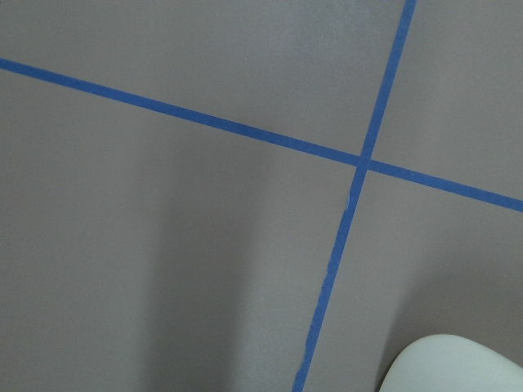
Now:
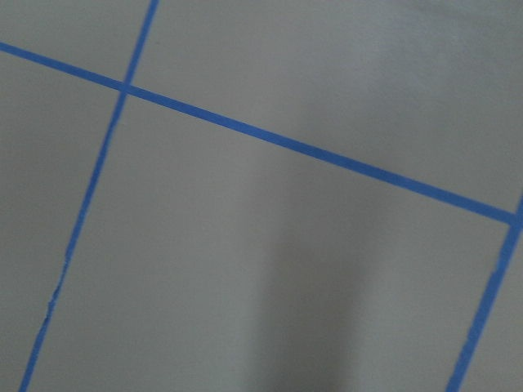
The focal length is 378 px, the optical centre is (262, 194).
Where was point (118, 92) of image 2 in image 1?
out of view
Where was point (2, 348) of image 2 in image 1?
out of view
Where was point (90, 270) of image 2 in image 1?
out of view
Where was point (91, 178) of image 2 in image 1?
out of view
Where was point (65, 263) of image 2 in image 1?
out of view
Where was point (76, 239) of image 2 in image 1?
out of view
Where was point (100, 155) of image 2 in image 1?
out of view
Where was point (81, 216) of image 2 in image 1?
out of view
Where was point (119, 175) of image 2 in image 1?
out of view
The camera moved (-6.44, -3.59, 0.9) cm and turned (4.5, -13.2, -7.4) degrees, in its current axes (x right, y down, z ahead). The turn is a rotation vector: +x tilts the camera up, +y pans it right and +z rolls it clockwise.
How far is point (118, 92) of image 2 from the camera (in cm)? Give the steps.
Same point in image 1: out of view, so can't triangulate
Depth ≈ 43.7 cm
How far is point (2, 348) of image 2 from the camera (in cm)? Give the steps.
Same point in image 1: out of view, so can't triangulate
Depth ≈ 45.3 cm
